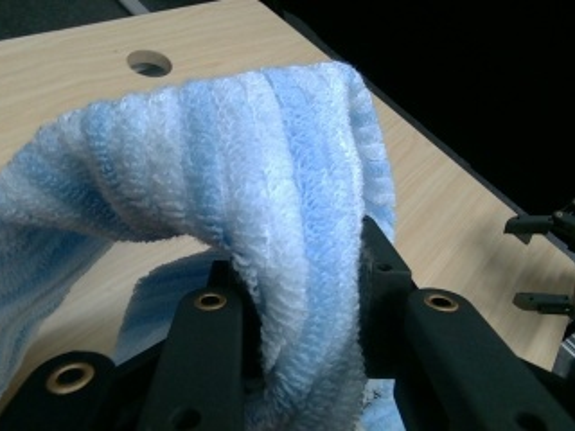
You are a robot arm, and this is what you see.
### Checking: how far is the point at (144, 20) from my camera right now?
47.7cm

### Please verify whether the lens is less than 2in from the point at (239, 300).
nope

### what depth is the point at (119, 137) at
7.8cm

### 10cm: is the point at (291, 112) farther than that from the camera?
nope

